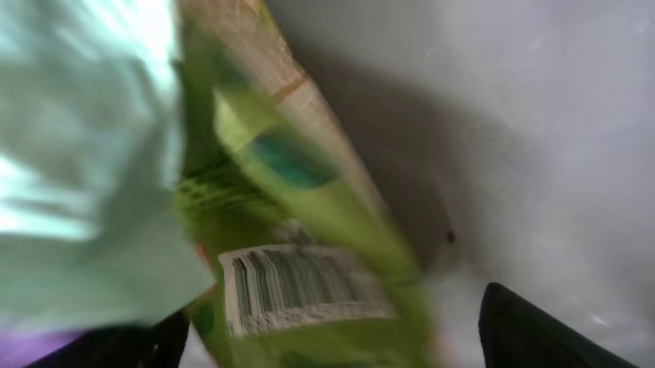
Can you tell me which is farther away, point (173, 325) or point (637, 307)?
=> point (637, 307)
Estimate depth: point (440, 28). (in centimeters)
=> around 9.0 cm
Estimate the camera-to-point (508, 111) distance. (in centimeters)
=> around 9.6 cm
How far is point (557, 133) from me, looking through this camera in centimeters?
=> around 9.7 cm
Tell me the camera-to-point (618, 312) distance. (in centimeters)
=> around 11.1 cm
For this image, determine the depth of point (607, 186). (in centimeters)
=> around 10.1 cm
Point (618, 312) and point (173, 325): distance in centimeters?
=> around 14.1 cm
